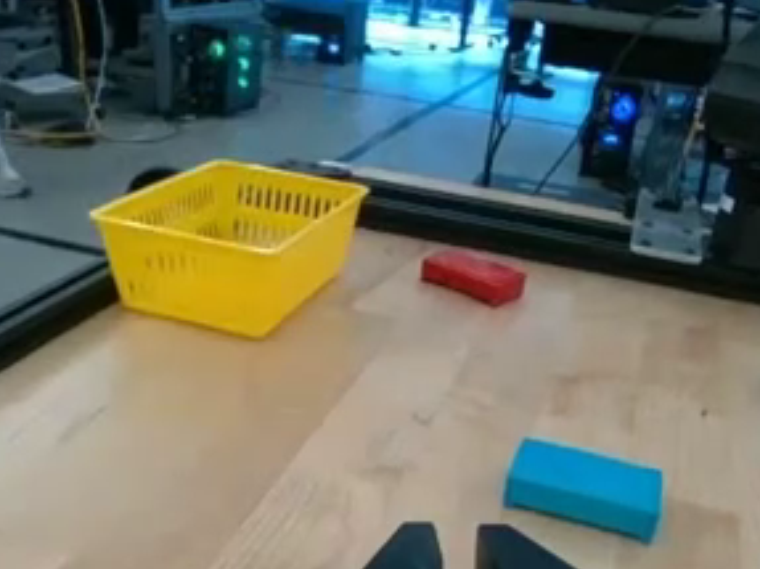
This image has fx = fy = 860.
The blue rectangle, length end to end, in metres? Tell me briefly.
Physically, the blue rectangle is about 0.062m in length.
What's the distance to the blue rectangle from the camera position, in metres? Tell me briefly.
Looking through the camera, the blue rectangle is about 0.349m away.
